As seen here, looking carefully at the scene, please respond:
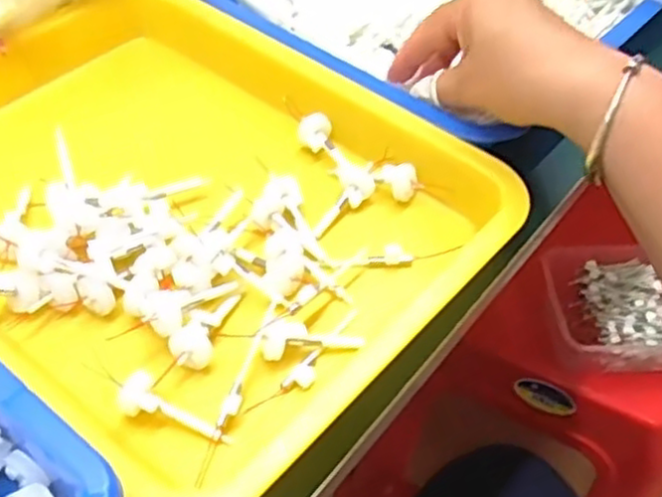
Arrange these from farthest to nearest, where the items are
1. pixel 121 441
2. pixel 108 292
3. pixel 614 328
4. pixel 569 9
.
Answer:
pixel 614 328
pixel 569 9
pixel 108 292
pixel 121 441

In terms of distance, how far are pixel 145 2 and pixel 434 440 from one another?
0.546 metres

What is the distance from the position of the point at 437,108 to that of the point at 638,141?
5.07 inches

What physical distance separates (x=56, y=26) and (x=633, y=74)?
35.0cm

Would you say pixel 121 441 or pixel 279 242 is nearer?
pixel 121 441

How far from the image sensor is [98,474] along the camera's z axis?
0.245 m

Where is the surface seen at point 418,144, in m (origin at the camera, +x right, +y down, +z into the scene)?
(0.050, -0.058, 0.418)

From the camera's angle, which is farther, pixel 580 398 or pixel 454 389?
pixel 454 389

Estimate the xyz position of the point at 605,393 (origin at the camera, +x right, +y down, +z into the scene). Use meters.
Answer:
(0.251, 0.132, 0.641)

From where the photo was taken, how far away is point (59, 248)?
1.161 feet

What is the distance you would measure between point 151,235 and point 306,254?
3.16 inches

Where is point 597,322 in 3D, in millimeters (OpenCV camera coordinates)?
(237, 66, 630)

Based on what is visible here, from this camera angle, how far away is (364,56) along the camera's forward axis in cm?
50.3

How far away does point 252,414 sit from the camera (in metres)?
0.325

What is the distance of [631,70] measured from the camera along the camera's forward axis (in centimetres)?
35.0

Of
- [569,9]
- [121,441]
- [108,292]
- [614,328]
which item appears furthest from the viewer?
[614,328]

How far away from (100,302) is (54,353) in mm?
33

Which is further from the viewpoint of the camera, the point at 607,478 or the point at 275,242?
the point at 607,478

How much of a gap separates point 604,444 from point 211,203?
18.02 inches

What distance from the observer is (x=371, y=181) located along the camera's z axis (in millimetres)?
414

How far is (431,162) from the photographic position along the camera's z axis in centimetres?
41.4

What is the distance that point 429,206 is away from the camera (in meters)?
0.418

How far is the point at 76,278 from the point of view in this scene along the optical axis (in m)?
0.354
